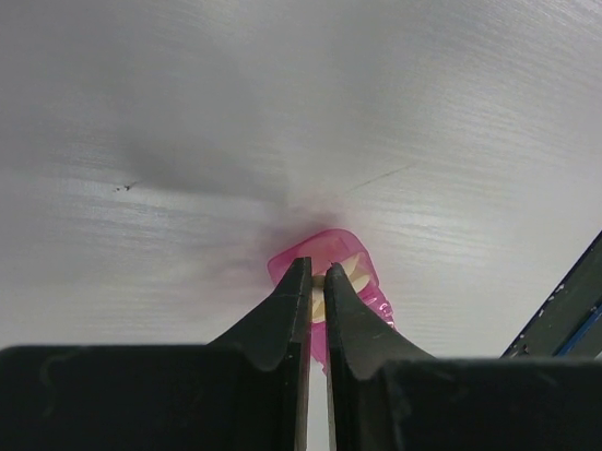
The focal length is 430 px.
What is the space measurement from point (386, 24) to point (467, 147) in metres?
0.069

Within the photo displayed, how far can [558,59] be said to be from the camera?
0.547 ft

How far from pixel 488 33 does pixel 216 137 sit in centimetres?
10.3

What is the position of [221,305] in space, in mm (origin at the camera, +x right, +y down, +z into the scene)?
(-34, 34, 184)

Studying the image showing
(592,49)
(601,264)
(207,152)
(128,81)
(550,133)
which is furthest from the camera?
(601,264)

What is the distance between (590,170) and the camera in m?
0.217

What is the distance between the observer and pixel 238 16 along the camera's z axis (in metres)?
0.120

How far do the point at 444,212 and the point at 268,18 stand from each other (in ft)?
0.391

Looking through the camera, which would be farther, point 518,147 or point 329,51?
point 518,147

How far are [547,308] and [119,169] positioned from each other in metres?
0.285

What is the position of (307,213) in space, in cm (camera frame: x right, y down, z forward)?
(0.3, -0.5, 17.0)

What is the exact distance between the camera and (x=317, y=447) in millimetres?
295

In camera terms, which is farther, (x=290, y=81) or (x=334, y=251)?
(x=334, y=251)

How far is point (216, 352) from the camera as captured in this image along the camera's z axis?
0.034 meters

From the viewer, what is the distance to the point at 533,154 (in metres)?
0.194

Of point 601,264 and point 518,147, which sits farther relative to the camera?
point 601,264

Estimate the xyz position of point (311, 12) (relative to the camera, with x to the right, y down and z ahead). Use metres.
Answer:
(0.003, -0.063, 0.125)

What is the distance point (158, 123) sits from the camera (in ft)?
0.428

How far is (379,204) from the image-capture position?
0.591 ft

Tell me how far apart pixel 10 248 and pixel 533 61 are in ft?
0.656

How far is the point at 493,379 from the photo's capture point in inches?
1.25

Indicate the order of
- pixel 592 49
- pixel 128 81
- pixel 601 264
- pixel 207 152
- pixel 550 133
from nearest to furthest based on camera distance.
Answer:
pixel 128 81
pixel 207 152
pixel 592 49
pixel 550 133
pixel 601 264

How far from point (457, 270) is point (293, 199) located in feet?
0.373
